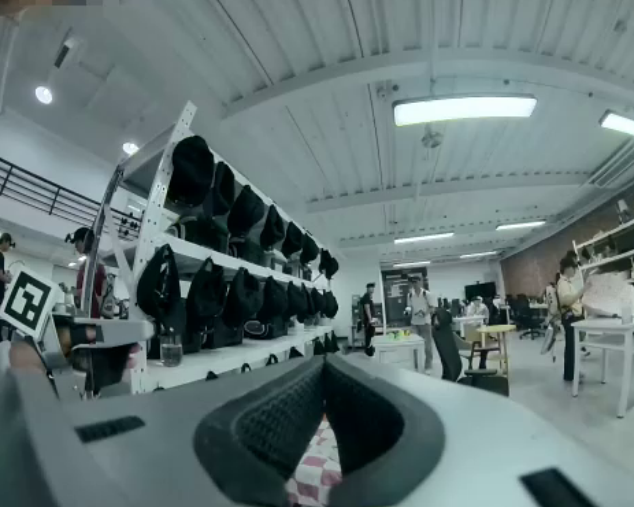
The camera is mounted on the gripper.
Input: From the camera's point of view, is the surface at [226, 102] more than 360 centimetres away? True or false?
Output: False.
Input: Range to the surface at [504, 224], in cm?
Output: Approx. 322.0 centimetres.
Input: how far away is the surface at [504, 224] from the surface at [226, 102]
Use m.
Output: Approx. 4.889 metres.
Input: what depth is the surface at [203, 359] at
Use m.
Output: Approx. 0.694 metres.
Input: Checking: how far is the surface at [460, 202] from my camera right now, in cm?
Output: Approx. 315.0 centimetres.
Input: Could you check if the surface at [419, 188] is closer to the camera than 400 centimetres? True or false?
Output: True.
